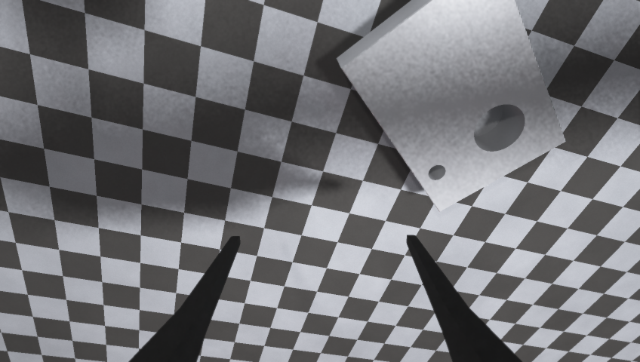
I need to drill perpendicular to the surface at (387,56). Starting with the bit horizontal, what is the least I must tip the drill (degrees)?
90
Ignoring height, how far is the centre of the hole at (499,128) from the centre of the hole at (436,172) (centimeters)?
4.2
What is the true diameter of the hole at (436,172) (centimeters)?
1.1
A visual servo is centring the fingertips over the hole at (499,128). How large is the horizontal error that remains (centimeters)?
11.5
